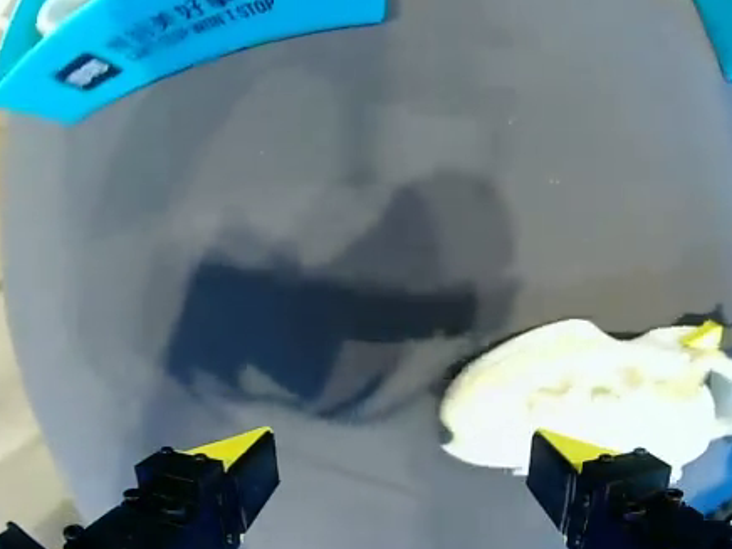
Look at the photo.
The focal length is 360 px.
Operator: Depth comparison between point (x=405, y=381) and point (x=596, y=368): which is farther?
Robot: point (x=405, y=381)
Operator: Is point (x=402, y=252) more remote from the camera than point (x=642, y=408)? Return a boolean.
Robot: True
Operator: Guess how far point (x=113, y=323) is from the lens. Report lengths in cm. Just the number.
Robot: 30.0
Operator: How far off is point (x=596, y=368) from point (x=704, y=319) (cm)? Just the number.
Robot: 20.2
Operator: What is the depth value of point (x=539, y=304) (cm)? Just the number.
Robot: 26.1
